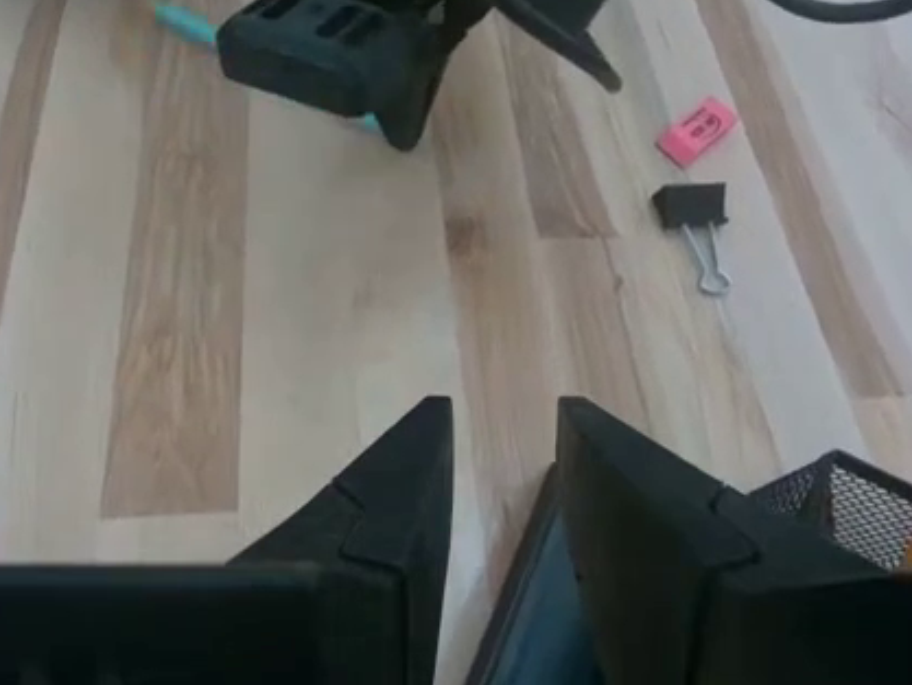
tool tip to the pink eraser at (705,128), distance please
Measure in mm.
316 mm.
